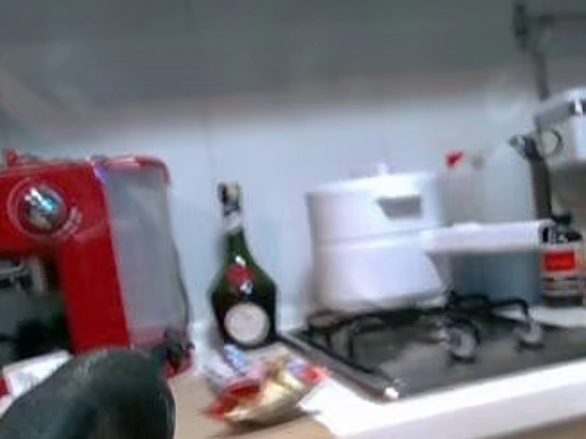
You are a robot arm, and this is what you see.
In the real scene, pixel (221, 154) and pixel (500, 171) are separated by 0.42 metres, point to point.
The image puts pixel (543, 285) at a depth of 1.02 metres.
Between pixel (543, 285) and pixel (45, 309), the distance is 0.72 metres.
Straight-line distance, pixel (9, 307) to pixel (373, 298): 0.52 metres.
